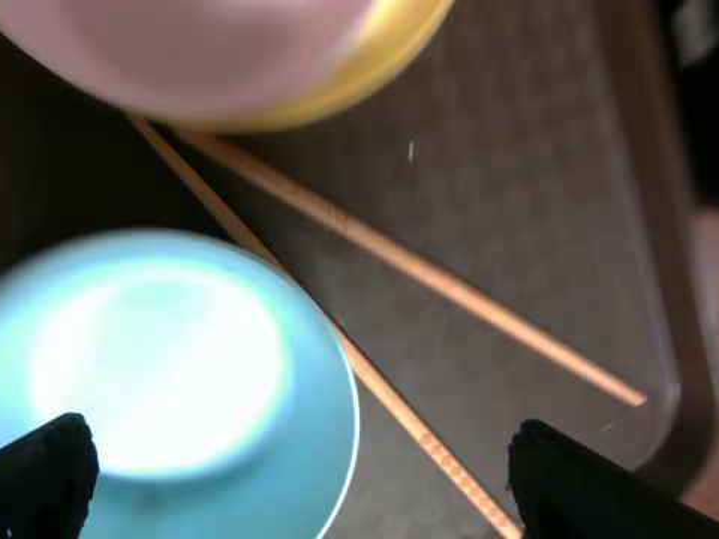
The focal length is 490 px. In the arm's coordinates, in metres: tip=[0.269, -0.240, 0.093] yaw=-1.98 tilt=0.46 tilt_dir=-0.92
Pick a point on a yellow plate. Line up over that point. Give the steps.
Yellow plate: at (408, 32)
Where the gripper would land: (243, 344)
Gap right in the image ≈ 0.058 m
Gap up in the image ≈ 0.117 m
Image right, in the arm's axes = (cos(yaw), sin(yaw)) = (cos(-1.98), sin(-1.98)) = (-0.398, -0.917)
Image up, in the arm's axes = (-sin(yaw), cos(yaw)) = (0.917, -0.398)
Move = gap right × image right + gap up × image up = 0.058 × (-0.398, -0.917) + 0.117 × (0.917, -0.398) = (0.084, -0.100) m
Target = tip + move = (0.269, -0.240) + (0.084, -0.100) = (0.353, -0.340) m
Length of the move = √(0.084² + (-0.100)²) = 0.131 m
Lined up to begin with (within 0.02 m)? 0.131 ≥ 0.02, so no
